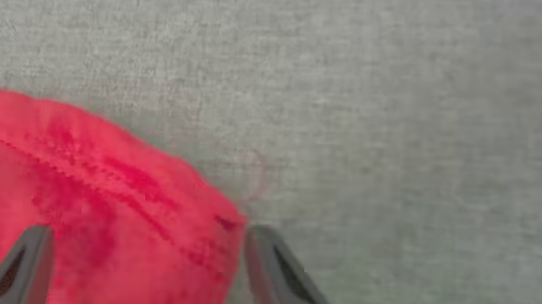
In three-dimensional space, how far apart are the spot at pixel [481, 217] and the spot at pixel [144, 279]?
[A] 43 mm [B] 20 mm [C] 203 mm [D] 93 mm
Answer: D
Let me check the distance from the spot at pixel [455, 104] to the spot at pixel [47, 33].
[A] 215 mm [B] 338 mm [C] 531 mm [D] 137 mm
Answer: D
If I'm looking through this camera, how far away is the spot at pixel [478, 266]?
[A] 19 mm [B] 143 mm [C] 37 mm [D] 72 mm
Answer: B
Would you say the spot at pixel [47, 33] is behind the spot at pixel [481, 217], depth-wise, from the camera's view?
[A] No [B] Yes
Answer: B
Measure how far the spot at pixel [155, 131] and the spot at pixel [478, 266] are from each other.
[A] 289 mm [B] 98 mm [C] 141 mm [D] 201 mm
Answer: B
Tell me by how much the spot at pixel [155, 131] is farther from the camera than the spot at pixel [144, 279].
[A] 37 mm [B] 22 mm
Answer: B
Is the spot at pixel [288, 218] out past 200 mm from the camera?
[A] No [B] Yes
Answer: A
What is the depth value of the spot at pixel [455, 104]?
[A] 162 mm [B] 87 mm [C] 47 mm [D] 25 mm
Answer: A
